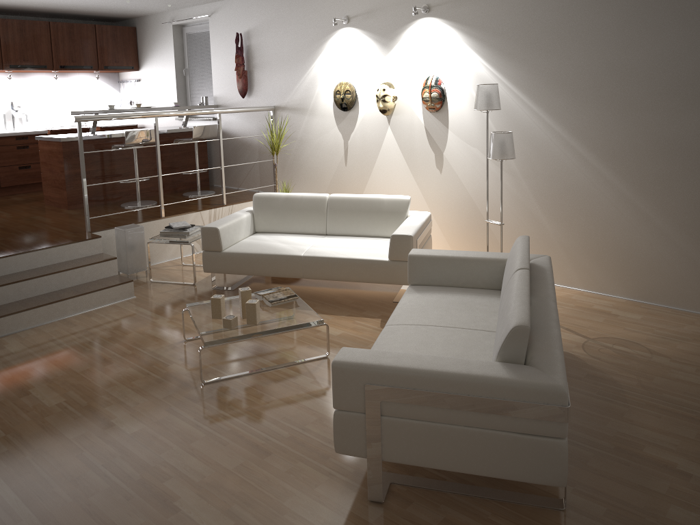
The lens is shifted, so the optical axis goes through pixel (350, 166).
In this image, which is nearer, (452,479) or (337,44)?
(452,479)

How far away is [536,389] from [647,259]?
2.75 meters

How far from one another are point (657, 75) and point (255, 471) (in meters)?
3.65

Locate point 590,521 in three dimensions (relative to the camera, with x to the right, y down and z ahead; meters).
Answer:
(0.91, 1.34, 2.26)

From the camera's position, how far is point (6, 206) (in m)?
6.85

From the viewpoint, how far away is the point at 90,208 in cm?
660

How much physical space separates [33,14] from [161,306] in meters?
5.39

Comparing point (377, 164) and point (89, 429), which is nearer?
point (89, 429)

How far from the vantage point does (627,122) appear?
442 centimetres

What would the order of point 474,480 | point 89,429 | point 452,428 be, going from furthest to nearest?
point 89,429 → point 474,480 → point 452,428

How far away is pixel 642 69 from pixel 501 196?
1.36 metres

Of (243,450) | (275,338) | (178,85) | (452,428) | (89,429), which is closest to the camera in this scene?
(452,428)

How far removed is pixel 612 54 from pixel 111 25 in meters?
6.81

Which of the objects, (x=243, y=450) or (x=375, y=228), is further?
(x=375, y=228)

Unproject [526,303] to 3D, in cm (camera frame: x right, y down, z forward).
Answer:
(74, 57, 251)

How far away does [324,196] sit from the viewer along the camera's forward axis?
17.4ft

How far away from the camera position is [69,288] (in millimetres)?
4783

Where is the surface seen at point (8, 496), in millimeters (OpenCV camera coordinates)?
(-1432, 1384, 2511)

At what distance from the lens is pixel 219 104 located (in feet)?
25.2

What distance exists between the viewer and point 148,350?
392cm

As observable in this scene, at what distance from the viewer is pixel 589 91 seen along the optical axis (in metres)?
4.58

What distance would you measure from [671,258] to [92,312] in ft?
14.3

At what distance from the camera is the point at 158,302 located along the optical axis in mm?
4829
